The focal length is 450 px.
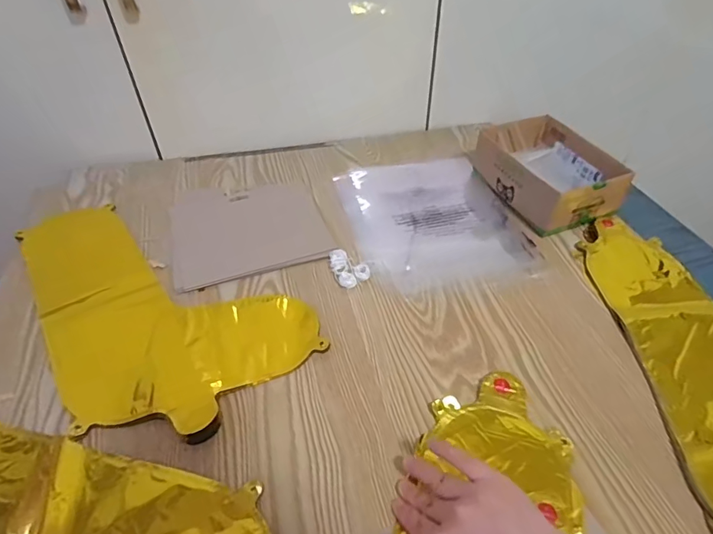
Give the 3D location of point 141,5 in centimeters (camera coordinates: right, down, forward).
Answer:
(-28.2, -34.5, 59.5)

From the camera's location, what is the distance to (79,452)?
1.301 feet

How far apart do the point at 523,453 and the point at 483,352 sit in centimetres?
10.9

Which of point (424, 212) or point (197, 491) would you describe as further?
point (424, 212)

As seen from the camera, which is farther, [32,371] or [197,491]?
[32,371]

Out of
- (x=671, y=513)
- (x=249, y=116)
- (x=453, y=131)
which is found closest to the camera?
(x=671, y=513)

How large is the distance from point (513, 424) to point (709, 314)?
271 millimetres

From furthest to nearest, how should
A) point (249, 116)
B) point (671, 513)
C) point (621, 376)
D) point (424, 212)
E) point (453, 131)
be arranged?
point (453, 131)
point (249, 116)
point (424, 212)
point (621, 376)
point (671, 513)

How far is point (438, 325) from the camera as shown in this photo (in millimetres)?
499

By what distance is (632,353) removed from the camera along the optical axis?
1.542 ft

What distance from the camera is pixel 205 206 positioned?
0.66 metres

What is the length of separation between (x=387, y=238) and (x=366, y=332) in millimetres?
156

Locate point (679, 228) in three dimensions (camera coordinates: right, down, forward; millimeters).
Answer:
(463, -55, 649)

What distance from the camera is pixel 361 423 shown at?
1.366ft

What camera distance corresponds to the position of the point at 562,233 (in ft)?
2.01

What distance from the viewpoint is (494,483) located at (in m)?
0.31

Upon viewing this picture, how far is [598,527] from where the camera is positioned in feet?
1.16

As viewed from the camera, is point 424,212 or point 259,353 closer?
point 259,353

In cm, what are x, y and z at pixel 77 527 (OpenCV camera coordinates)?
(-21.8, 20.4, 35.3)

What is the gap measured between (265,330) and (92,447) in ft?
0.61

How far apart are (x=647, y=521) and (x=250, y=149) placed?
27.73 inches

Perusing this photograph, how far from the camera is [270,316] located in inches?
19.84

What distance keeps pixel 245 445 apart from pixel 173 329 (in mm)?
162
